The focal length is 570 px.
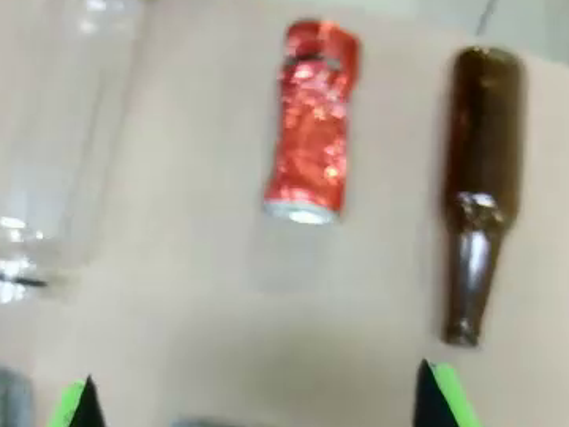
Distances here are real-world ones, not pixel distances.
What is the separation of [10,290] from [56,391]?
0.262ft

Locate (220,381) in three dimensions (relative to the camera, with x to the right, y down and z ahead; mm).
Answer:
(-42, 112, 370)

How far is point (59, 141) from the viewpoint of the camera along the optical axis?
391 mm

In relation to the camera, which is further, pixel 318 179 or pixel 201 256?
pixel 201 256

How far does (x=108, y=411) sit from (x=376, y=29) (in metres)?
0.33

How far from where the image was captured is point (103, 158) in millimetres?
390

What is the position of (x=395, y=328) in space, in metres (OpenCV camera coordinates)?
(0.075, 0.076, 0.376)

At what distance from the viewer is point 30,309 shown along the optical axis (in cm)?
37.5

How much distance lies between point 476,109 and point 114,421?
319 mm

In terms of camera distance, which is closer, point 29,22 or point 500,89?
point 500,89

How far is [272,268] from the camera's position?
1.248ft

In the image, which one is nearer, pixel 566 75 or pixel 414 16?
pixel 566 75

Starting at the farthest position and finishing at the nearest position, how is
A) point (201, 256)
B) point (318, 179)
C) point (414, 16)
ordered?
point (414, 16) > point (201, 256) > point (318, 179)

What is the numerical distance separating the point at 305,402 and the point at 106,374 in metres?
0.14

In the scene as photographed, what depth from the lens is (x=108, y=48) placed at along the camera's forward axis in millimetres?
402

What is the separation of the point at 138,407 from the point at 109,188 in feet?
0.50

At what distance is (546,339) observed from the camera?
14.80 inches

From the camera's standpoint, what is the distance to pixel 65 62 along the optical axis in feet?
1.31

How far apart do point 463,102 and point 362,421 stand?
22.1 cm

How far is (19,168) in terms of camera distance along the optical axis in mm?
389

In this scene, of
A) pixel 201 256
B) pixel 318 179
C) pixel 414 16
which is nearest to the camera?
pixel 318 179

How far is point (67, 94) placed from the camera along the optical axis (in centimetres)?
39.6

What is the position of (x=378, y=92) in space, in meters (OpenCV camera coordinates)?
(0.067, -0.085, 0.398)
